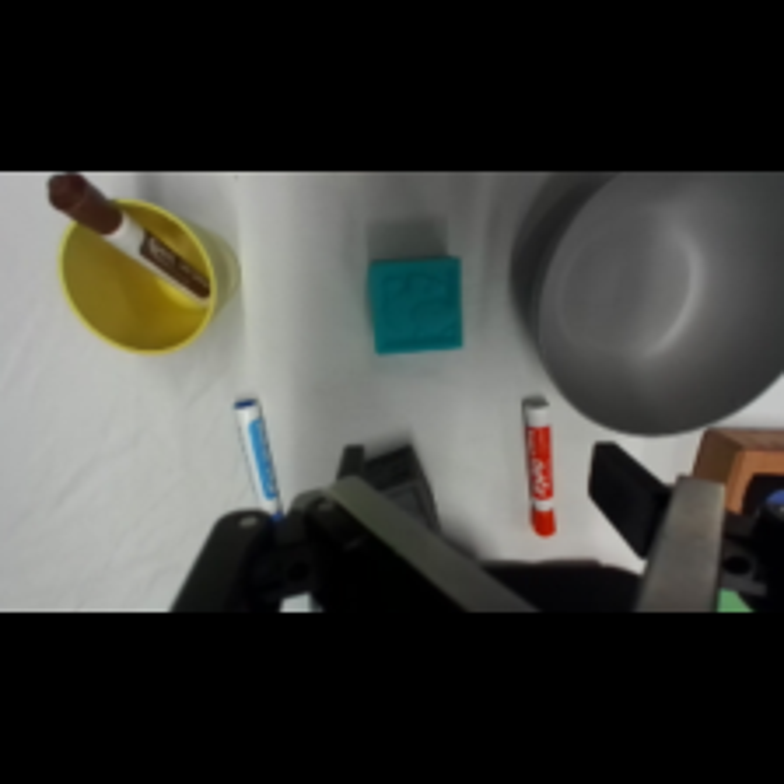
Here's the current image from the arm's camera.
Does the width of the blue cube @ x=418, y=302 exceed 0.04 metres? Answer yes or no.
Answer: Yes
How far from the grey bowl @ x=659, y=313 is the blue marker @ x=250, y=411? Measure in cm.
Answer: The distance is about 31.4 centimetres.
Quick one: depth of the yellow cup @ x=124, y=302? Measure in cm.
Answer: The camera is 26.1 centimetres from the yellow cup @ x=124, y=302.
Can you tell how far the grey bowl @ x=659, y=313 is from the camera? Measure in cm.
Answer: It's 31.5 centimetres away.
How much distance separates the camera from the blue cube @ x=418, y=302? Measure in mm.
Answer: It's roughly 259 millimetres from the lens.
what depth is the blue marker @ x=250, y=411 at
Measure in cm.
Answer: That's 31.6 centimetres.
